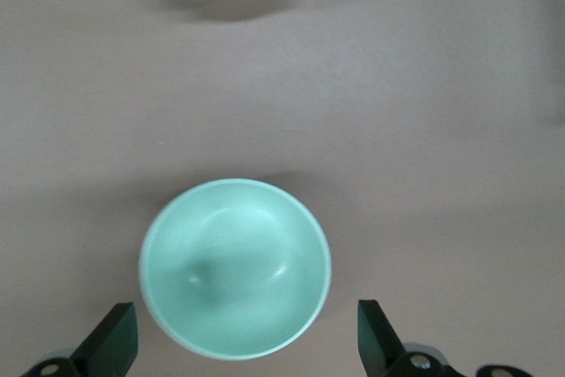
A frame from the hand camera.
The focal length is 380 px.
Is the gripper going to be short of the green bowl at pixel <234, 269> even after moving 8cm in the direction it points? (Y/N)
Y
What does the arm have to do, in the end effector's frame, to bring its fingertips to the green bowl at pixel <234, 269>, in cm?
left 1.9cm, then down 3.6cm, then forward 13.7cm
